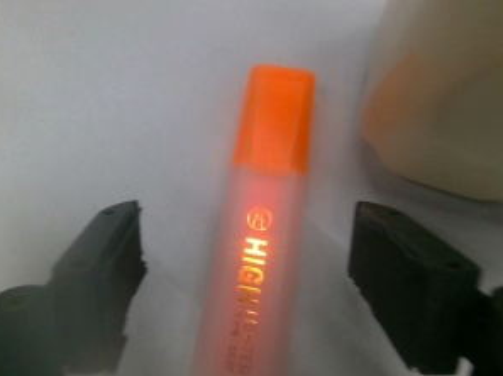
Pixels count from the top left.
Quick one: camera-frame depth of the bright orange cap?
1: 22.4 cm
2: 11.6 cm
2
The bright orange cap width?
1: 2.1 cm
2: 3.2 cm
1
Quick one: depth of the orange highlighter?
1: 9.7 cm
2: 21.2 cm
1
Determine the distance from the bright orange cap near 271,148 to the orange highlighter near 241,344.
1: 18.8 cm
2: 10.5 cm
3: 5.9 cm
3
